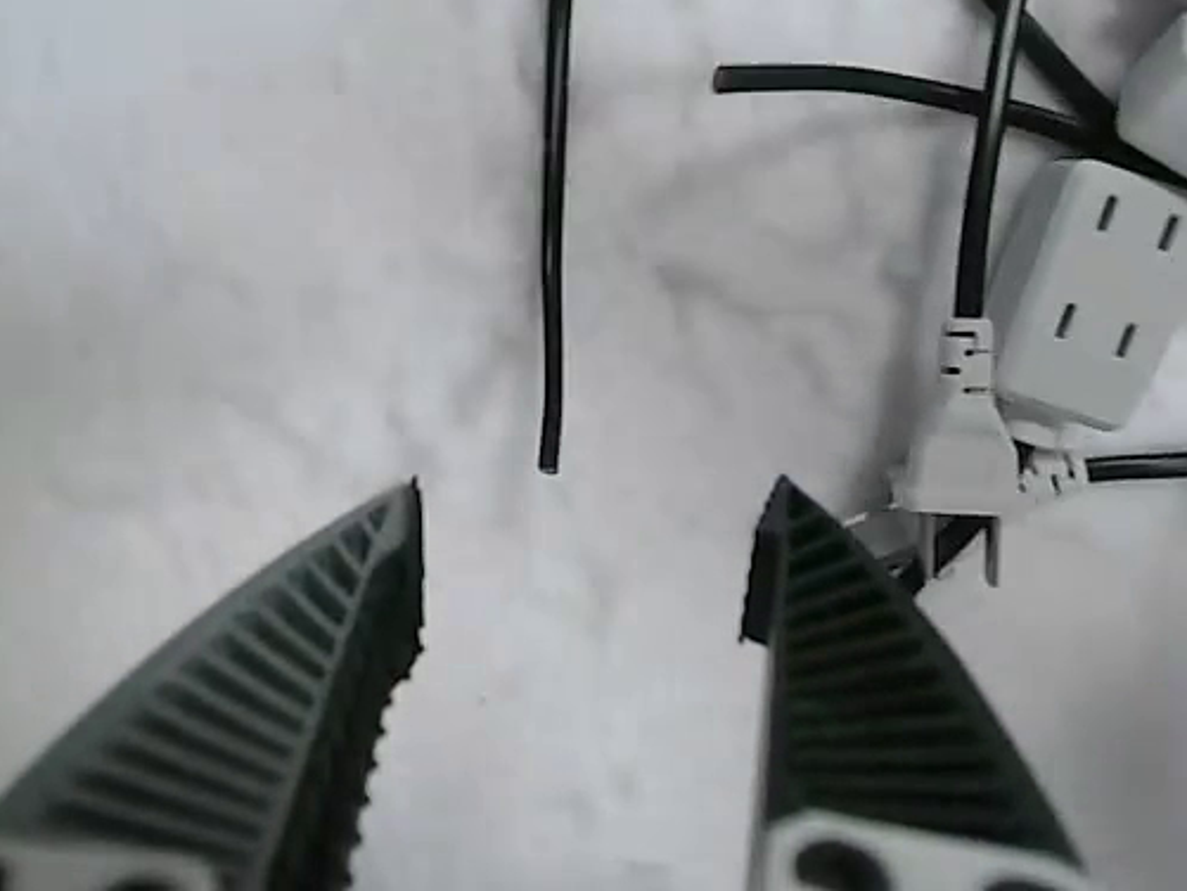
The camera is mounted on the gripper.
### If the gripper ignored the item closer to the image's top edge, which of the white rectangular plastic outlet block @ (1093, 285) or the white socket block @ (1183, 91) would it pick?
the white rectangular plastic outlet block

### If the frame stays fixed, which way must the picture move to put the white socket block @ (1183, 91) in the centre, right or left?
left

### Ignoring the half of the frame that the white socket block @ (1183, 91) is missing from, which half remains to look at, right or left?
right

